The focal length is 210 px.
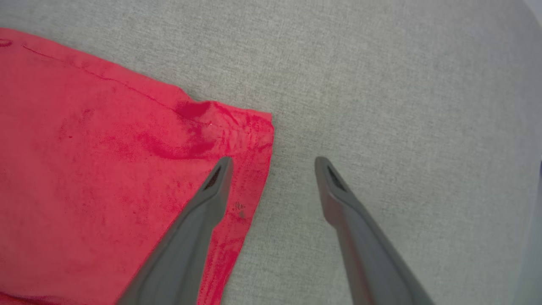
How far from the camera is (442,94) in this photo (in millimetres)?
177

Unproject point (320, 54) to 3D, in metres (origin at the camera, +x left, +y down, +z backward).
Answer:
(-0.041, -0.077, -0.166)

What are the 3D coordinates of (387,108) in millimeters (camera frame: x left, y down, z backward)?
(-96, -35, -169)

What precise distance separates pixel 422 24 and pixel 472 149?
0.121 meters

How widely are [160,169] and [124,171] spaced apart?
2.5 centimetres

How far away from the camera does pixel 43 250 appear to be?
0.464ft

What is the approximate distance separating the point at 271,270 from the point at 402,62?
201mm

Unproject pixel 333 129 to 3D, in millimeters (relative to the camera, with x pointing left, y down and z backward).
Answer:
(-50, -17, -162)

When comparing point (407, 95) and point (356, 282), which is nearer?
point (356, 282)

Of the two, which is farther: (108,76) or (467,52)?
(467,52)

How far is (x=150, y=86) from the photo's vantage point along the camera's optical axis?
0.145m

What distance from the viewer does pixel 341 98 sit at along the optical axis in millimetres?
164

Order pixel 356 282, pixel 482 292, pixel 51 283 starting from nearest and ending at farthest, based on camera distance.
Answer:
1. pixel 356 282
2. pixel 51 283
3. pixel 482 292

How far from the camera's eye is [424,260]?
16.7 cm

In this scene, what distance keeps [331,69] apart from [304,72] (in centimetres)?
2.3

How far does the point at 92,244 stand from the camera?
14.3 cm

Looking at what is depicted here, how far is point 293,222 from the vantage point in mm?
156

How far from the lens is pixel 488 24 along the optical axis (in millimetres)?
197

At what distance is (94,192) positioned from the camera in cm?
14.3

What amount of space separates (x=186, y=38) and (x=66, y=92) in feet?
0.308

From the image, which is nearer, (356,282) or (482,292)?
(356,282)

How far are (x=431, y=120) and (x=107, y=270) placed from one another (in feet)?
0.917

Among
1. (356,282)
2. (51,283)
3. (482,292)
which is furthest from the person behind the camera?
(482,292)
